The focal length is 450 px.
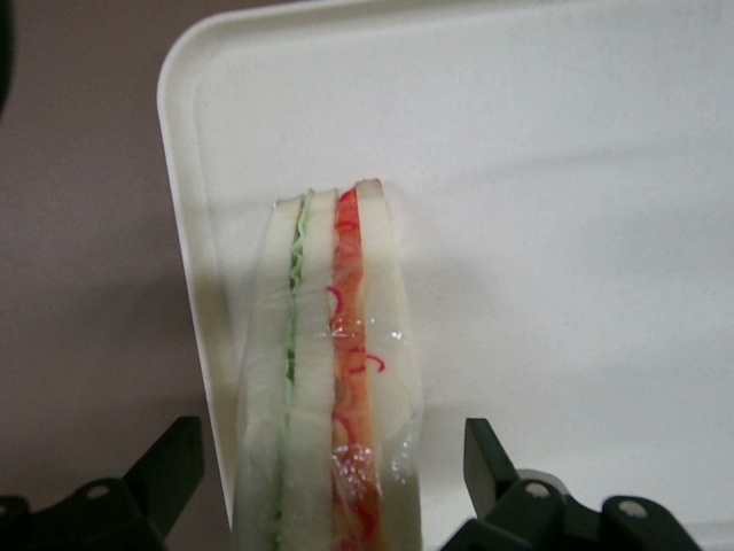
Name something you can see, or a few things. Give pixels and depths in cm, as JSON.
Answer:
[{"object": "cream tray", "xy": [551, 172], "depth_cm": 19.1}, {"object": "sandwich", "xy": [327, 380], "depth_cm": 13.1}]

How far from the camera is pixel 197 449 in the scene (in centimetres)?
14.6

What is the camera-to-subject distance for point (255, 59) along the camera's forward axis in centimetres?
18.8

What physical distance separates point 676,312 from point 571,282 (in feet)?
0.161

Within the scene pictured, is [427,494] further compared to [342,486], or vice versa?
[427,494]

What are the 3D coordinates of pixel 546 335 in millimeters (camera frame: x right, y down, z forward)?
(80, 24, 200)

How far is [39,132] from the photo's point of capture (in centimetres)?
19.8

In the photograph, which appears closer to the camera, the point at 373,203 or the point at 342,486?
the point at 342,486

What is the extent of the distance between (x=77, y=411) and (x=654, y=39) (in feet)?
1.012

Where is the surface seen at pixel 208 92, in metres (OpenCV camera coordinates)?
(-0.070, -0.081, 0.190)

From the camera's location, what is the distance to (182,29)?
0.191 meters

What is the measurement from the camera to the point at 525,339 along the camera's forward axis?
0.658ft

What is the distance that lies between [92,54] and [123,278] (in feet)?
0.324

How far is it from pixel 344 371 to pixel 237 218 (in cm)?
9.8

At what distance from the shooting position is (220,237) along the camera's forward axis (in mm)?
198

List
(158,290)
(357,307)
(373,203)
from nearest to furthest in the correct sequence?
(357,307) < (373,203) < (158,290)

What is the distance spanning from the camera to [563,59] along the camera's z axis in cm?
18.5

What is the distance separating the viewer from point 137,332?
0.684 feet
